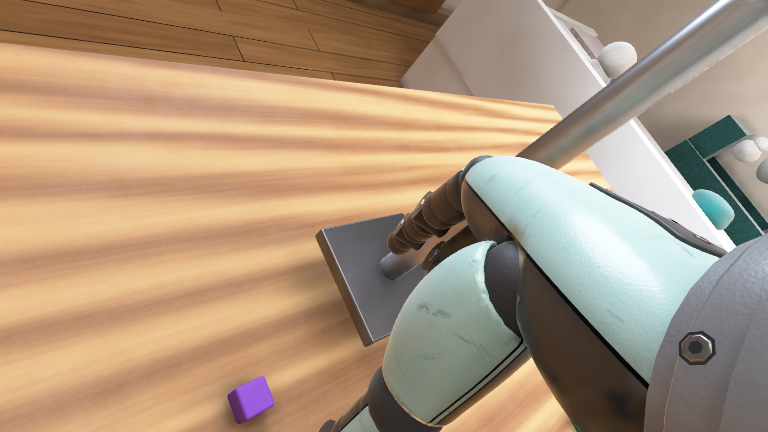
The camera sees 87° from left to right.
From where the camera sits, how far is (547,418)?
41.3 centimetres

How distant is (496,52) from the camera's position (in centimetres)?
170.3

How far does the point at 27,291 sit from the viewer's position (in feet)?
0.754

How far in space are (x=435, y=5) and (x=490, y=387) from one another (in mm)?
2815

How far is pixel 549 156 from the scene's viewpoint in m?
0.207

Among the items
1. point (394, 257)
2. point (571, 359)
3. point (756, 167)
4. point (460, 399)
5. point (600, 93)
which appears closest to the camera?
point (571, 359)

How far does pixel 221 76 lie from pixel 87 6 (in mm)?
1254

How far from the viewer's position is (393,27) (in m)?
2.404

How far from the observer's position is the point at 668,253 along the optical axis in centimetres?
6.5

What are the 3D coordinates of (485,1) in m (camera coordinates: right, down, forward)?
(0.427, -0.903, 1.706)

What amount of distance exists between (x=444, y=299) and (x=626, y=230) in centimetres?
3.8

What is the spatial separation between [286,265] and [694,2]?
363.6 cm

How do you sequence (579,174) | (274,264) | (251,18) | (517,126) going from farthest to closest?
1. (251,18)
2. (579,174)
3. (517,126)
4. (274,264)

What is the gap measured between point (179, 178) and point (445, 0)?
2643 millimetres

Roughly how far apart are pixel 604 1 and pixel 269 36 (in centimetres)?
281.2

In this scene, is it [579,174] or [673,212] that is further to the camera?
[673,212]

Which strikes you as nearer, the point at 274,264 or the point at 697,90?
the point at 274,264

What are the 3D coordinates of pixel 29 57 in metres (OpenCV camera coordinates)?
(-0.262, -0.117, 0.299)

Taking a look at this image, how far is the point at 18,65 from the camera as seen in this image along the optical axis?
29.1cm

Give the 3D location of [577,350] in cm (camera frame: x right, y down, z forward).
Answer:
(3.0, 2.1, 6.3)

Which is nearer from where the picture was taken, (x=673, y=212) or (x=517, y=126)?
(x=517, y=126)

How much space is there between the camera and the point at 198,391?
9.92 inches

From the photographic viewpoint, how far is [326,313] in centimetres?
33.0
